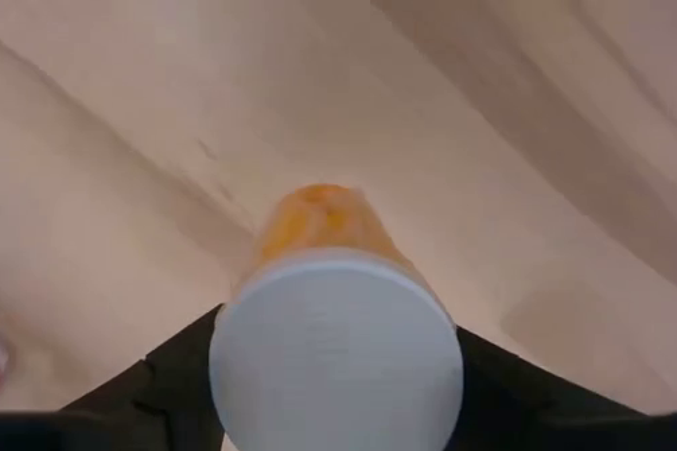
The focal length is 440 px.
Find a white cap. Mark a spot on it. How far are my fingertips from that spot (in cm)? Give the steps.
Where the fingertips would meet: at (321, 319), depth ≈ 10.9 cm
White cap: at (335, 362), depth ≈ 7.6 cm
Forward = object depth - fingertip depth = 7.6 - 10.9 = -3.3 cm
Right of the fingertips ≈ -0.1 cm
Down from the fingertips ≈ 0.2 cm
Straight-line distance = √(forward² + right² + down²) = √((-3.3)² + (-0.1)² + 0.2²) = 3.3 cm
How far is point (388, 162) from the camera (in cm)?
19.8
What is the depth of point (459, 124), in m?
0.19
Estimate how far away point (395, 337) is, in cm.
7.5
